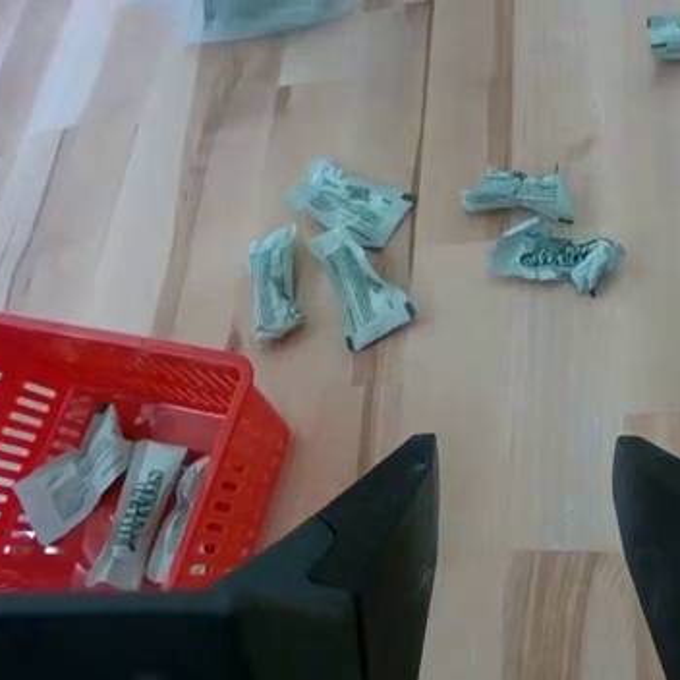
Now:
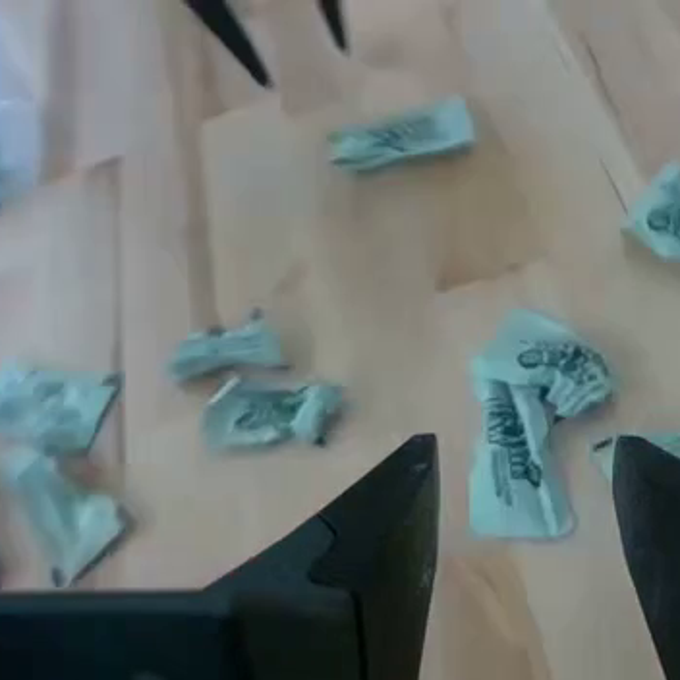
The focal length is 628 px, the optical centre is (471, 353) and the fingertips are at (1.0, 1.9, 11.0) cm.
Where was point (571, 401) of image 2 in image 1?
out of view
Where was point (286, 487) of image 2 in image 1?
[557, 323]
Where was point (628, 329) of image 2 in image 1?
out of view
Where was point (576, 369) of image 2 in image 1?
out of view
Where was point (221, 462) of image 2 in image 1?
[500, 287]
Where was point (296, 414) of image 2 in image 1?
[579, 262]
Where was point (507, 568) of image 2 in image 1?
out of view
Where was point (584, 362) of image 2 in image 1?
out of view
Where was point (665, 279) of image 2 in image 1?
out of view
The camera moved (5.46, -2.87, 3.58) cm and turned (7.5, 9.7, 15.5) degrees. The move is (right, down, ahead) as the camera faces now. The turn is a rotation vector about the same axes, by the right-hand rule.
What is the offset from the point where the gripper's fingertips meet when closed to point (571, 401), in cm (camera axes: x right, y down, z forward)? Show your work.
In image 1: out of view, so can't triangulate
Estimated depth ≈ 19.5 cm
Right of the camera = (x - centre x) * depth / focal length = (571 - 471) * 19.5 / 628 = 3.1 cm
Down from the camera = (y - centre y) * depth / focal length = (401 - 353) * 19.5 / 628 = 1.5 cm
Offset = (right, down, depth) - fingertips = (3.1, 1.5, 19.5) - (1.0, 1.9, 11.0) = (2.1, -0.4, 8.5) cm
Would closing now pinch that exact spot? no
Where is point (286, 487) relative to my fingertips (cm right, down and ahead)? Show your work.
In image 1: (557, 323)
Lens distortion: small
Without the rotation = (557, 323) rotated by (-7.5, -9.7, -15.5) degrees = (451, 397)
Parallax in x = 451 - 286 = 165 px
Pixels from centre = 451 - 471 = -20 px
Depth = (focal length * move right - pixels from centre * move ahead) / parallax = (628 * 5.46 - (-20) * 3.58) / 165 = (3428.88 - (-71.6)) / 165 = 3500.48 / 165 = 21.2 cm
Right of the camera = (x - centre x) * depth / focal length = (286 - 471) * 21.2 / 628 = -6.2 cm
Down from the camera = (y - centre y) * depth / focal length = (487 - 353) * 21.2 / 628 = 4.5 cm
Offset = (right, down, depth) - fingertips = (-6.2, 4.5, 21.2) - (1.0, 1.9, 11.0) = (-7.2, 2.6, 10.2) cm
Would closing now pinch that exact spot? no
